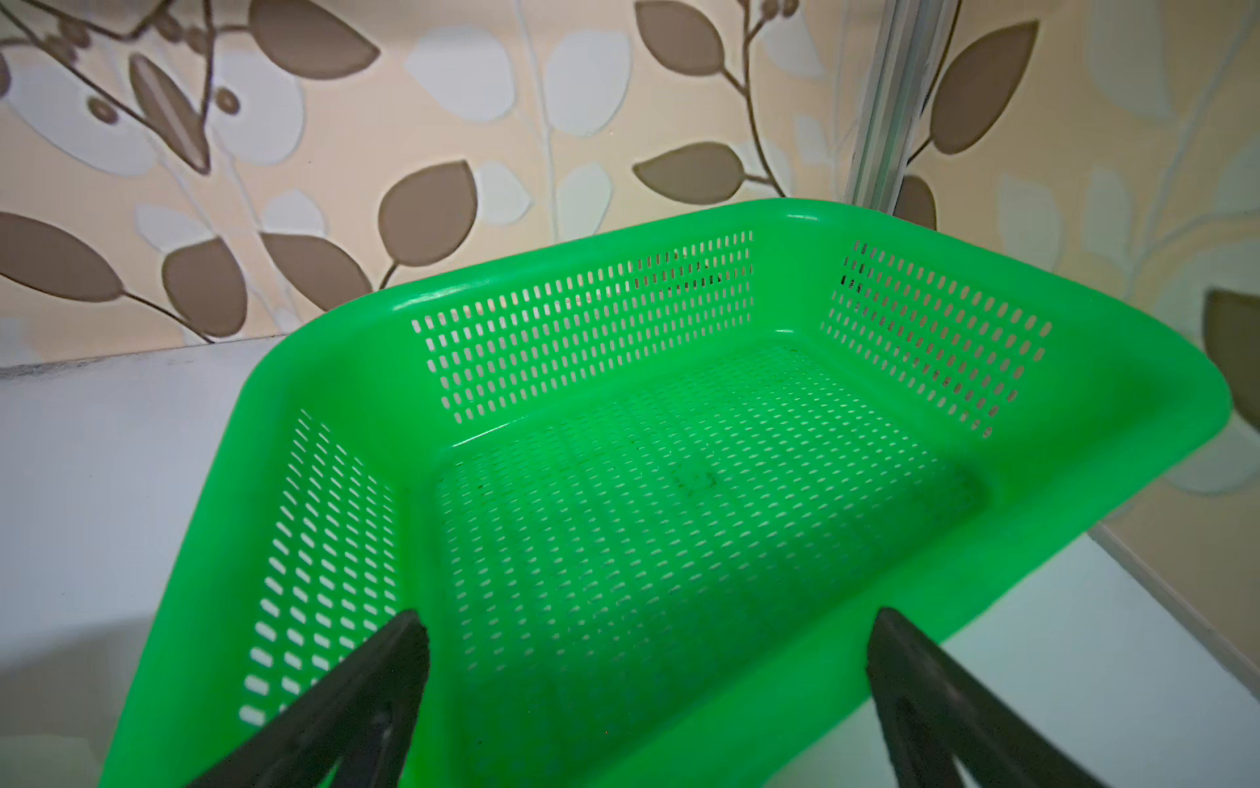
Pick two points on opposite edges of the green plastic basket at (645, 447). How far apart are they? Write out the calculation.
True size ≈ 32.0 cm
Edges: (202, 494), (1137, 491)
Size in pixels = sqrt((1137 - 202)^2 + (494 - 491)^2) = 935 px
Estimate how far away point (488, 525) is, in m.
0.25
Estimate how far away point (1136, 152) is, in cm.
21.4
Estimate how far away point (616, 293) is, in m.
0.30
